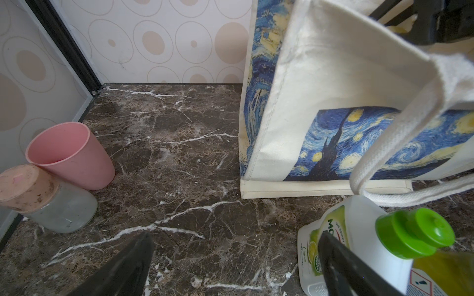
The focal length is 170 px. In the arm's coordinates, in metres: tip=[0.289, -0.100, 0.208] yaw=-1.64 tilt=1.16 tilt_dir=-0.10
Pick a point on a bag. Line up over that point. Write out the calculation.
Bag: at (325, 126)
Spot straight below the gripper: (227, 273)
Offset right in the image ≈ 0.104 m
Offset up in the image ≈ 0.115 m
Image right, in the arm's axes = (cos(yaw), sin(yaw)) = (cos(-1.64), sin(-1.64)) = (-0.069, -0.998)
Image up, in the arm's axes = (-sin(yaw), cos(yaw)) = (0.998, -0.069)
Move = offset right * image right + offset up * image up = 0.104 * (-0.069, -0.998) + 0.115 * (0.998, -0.069) = (0.108, -0.112) m
New position = tip + move = (0.289, -0.100) + (0.108, -0.112) = (0.397, -0.212) m
Length of the move = sqrt(0.108^2 + (-0.112)^2) = 0.156 m
Lined up already (within 0.02 m)? 0.156 >= 0.02, so no
